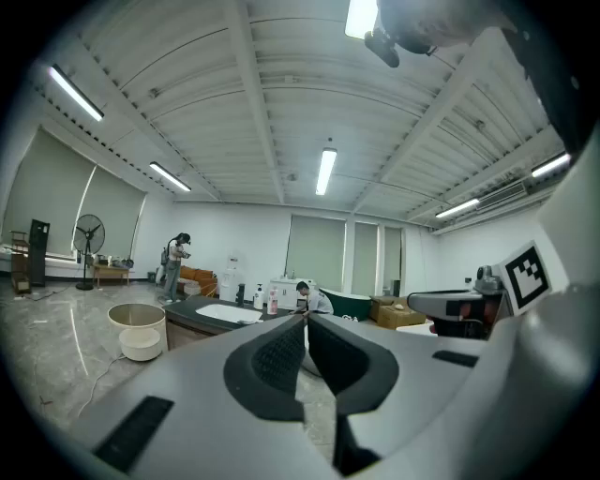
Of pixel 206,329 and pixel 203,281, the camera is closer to pixel 206,329.
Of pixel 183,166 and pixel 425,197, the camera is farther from pixel 425,197.
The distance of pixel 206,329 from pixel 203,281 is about 2.92 meters.
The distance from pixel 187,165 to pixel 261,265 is 2.80 meters.
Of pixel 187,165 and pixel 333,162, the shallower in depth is pixel 333,162.
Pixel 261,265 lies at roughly 3.46 meters from the camera.
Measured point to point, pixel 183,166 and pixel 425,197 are 5.14 meters apart.
